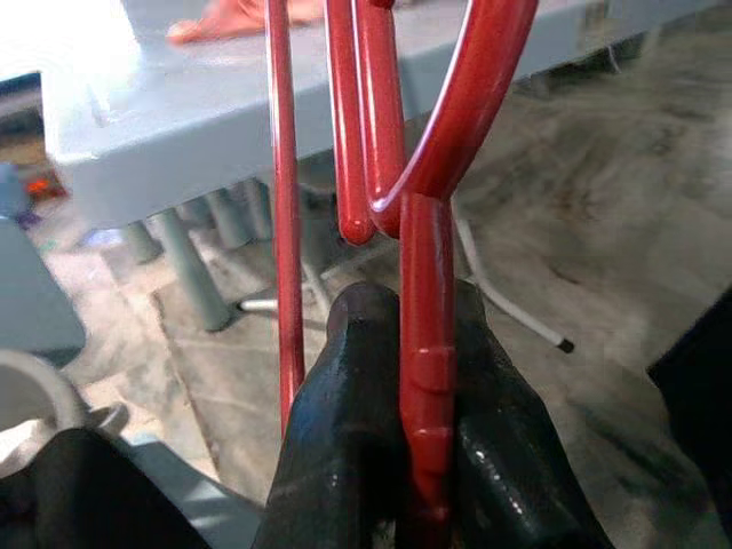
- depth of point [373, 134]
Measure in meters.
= 0.084
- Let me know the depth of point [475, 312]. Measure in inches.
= 3.1
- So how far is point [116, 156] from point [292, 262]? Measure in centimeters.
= 14.9
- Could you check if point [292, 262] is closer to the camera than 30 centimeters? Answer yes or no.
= Yes.
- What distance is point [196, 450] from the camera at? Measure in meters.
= 0.926
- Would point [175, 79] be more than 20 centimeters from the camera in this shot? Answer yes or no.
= Yes.
